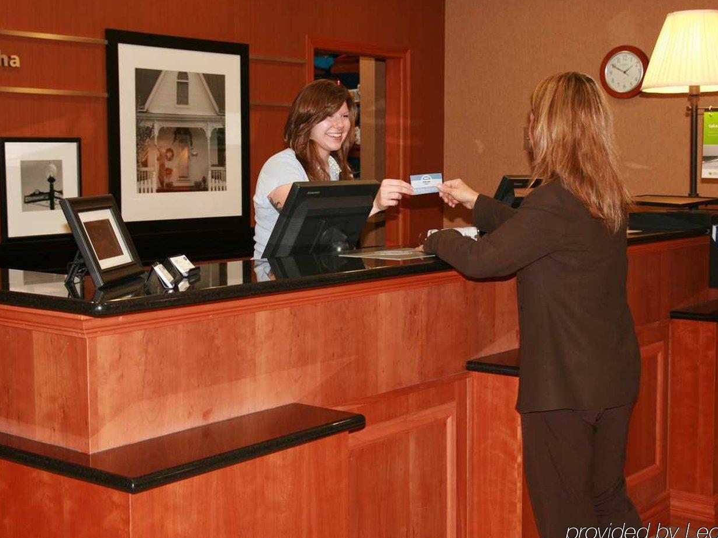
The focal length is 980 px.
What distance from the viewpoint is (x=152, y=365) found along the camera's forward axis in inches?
91.2

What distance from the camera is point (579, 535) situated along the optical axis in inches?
110

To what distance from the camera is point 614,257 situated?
2737mm

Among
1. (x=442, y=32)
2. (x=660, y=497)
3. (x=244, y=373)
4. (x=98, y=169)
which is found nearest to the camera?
(x=244, y=373)

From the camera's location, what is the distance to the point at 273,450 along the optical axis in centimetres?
234

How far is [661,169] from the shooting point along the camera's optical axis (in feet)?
20.2

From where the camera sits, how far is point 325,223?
318 centimetres

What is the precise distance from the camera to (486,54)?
22.8 feet

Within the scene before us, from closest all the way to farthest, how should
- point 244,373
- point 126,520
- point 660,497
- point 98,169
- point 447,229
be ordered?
point 126,520
point 244,373
point 447,229
point 660,497
point 98,169

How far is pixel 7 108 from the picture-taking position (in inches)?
182

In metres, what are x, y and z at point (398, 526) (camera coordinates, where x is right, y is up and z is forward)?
(0.12, -0.79, 3.03)

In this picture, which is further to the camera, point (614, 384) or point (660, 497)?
point (660, 497)

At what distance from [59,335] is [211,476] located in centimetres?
47

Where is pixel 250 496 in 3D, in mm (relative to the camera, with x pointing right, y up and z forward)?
(-254, -533, 2305)

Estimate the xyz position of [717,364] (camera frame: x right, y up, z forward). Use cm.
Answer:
(153, -41, 417)

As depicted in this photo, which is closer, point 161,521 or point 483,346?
point 161,521

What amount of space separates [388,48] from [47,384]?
4836 millimetres

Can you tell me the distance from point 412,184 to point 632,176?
3.45 metres

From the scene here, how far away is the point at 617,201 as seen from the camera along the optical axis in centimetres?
267

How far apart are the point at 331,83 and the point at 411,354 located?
117 centimetres

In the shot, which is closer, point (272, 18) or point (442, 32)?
point (272, 18)

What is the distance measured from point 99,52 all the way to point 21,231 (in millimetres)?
1000

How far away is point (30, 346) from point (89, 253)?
27 cm
